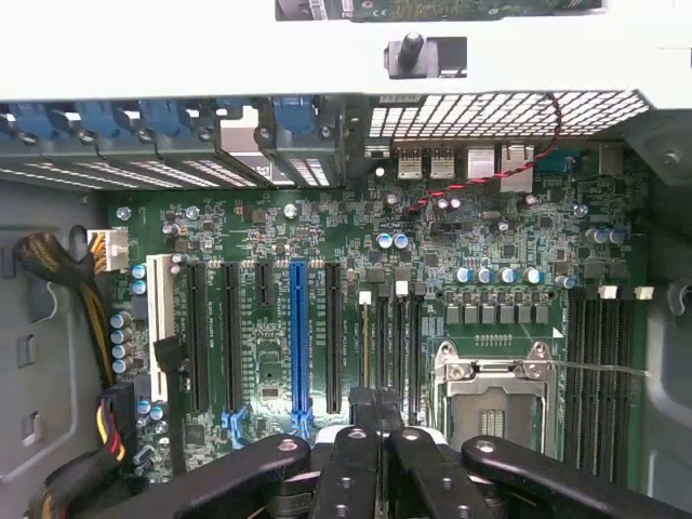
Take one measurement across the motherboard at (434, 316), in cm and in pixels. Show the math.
True size ≈ 31.4 cm
Edges: (114, 316), (640, 316)
Size in pixels = 640 - 114 = 526 px
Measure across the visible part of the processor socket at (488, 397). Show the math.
True size ≈ 7.5 cm
Edges: (433, 397), (556, 399)
Size in pixels = √((556 - 433)² + (399 - 397)²) = 123 px
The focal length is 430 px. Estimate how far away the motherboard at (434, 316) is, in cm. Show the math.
Distance = focal length × true size / size in pixels = 430 × 31.4 / 526 = 25.7 cm
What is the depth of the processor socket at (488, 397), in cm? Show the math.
Distance = focal length × true size / size in pixels = 430 × 7.5 / 123 = 26.2 cm
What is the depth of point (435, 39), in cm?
10.0
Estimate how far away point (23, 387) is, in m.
0.20
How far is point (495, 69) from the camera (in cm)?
10.0
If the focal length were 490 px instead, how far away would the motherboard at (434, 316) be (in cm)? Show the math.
Distance = focal length × true size / size in pixels = 490 × 31.4 / 526 = 29.3 cm
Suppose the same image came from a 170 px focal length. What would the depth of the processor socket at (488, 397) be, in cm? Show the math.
Distance = focal length × true size / size in pixels = 170 × 7.5 / 123 = 10.4 cm
